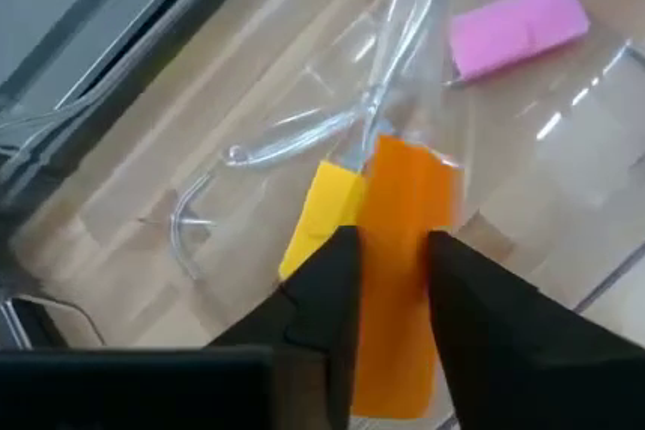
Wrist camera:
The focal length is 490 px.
Euclidean distance to the gripper's fingertips: which is larger, that of the orange block at (399,265) or that of the yellow block at (322,212)? Name the object. yellow block
To reach the yellow block at (322,212), does the pink block at (516,27) need to go left or right, judging by the image? left
The yellow block at (322,212) doesn't move. Which direction in the frame, up or down, does the pink block at (516,27) have to travel to reach it? down
Is the orange block at (399,265) supposed to come closer to the camera or go farther from the camera to get to the pink block at (516,27)? farther
